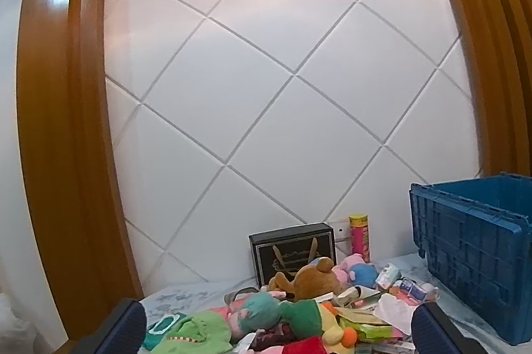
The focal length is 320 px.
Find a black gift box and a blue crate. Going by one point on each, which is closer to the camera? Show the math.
Black gift box: at (286, 251), depth ≈ 106.9 cm
Blue crate: at (520, 246), depth ≈ 45.7 cm
Compare the depths: 45.7 < 106.9
Closer: blue crate
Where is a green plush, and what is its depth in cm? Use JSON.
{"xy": [199, 338], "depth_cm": 64.6}
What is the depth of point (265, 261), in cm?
106.5
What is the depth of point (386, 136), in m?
1.161
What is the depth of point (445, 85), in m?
1.117
